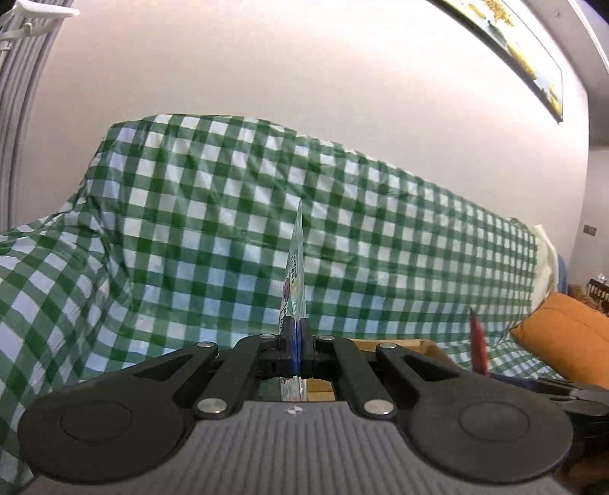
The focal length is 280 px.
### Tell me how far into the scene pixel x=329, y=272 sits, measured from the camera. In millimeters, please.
599 mm

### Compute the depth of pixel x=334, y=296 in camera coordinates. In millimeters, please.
609 mm

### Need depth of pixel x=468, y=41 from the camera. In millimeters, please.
739 mm

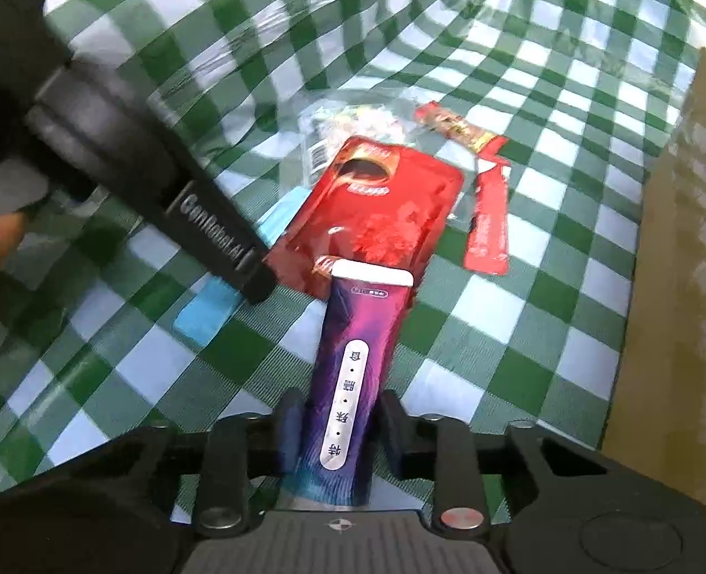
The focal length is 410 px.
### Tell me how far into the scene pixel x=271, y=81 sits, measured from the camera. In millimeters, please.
294 mm

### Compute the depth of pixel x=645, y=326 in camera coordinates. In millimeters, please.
170 mm

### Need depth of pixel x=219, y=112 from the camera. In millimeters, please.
264 mm

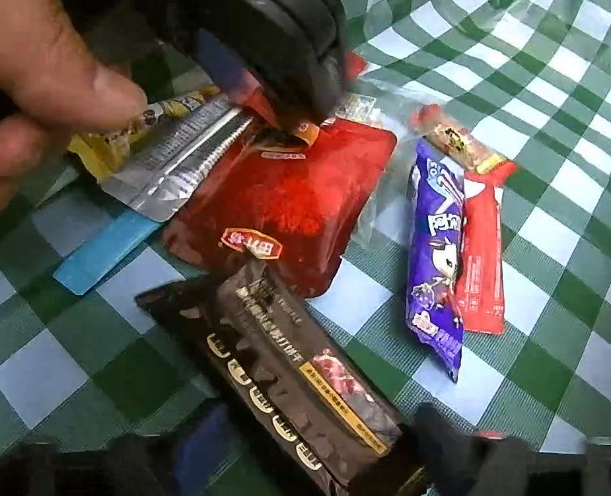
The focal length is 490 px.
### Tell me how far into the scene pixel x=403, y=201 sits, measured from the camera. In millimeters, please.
257 mm

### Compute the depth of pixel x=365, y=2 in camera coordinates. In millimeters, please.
355 mm

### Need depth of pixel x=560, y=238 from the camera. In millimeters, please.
256 mm

